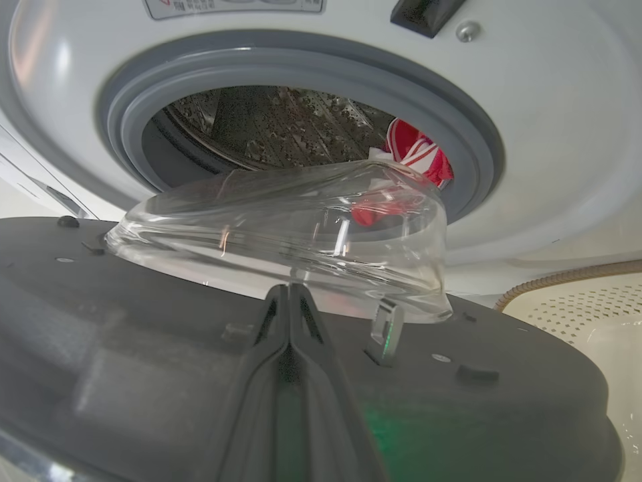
Q: Please determine how far apart the point at (622, 300) and the point at (634, 438) are. I need it in m.
A: 0.151
Q: Please determine how far apart the point at (624, 290) and the point at (624, 268) are. I need it in m.
A: 0.030
Q: Estimate the camera's range to the point at (622, 300). I need it in m.
A: 0.394
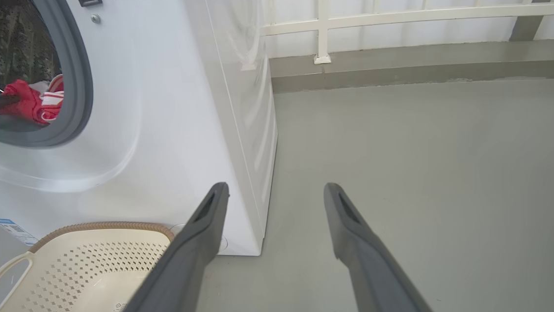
Q: Please determine how far apart the basket at (101, 227) and the white railing at (323, 23) are. I need it in m.
A: 1.073
Q: Please determine how far apart the clothes at (35, 102) and the point at (412, 137) are. I need it in m.
A: 0.890
Q: Estimate the camera's range to the white railing at (323, 23). I need it in m.
A: 1.056
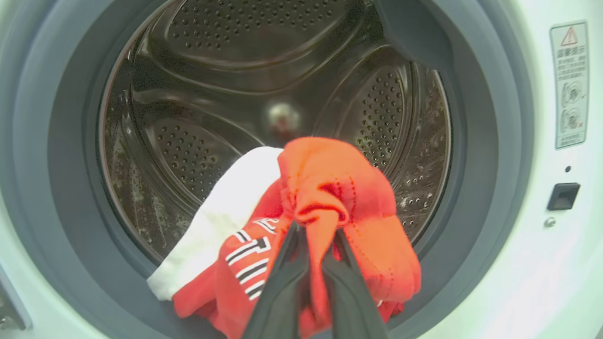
Q: Please determine how far apart the point at (111, 201) and the point at (102, 16) are. I need it in m.
A: 0.158
Q: Please determine how far apart the point at (197, 121) and the point at (9, 194) are. I need it in m.
A: 0.378
Q: Estimate the camera's range to the point at (102, 16). I need it in m.
A: 0.147
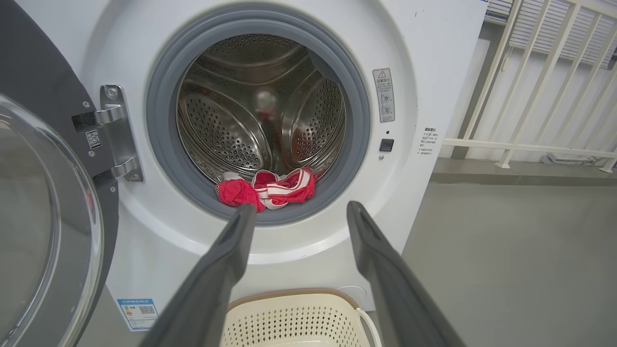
Q: Please determine how far apart the QR sticker at (94, 139) and the point at (115, 276) are. I need it in m.
A: 0.291
Q: Please determine how far apart the point at (500, 91) and the point at (204, 114) are. I need it in m.
A: 1.705
Q: Estimate the camera's range to the QR sticker at (94, 139). I need it in m.
A: 0.274
